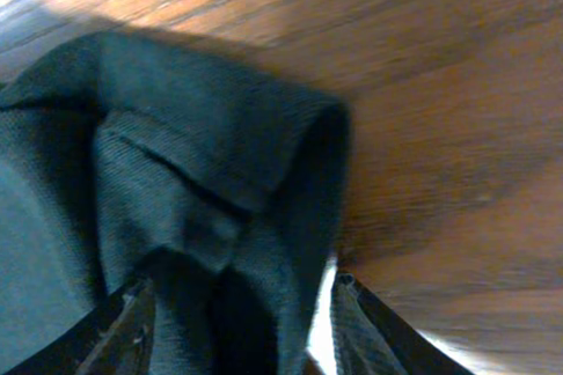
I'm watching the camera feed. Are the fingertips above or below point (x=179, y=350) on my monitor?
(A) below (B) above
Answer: (B) above
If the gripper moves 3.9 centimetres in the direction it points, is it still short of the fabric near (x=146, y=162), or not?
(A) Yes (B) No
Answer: (B) No
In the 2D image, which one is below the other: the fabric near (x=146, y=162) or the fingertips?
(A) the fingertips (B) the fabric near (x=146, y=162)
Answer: (A) the fingertips
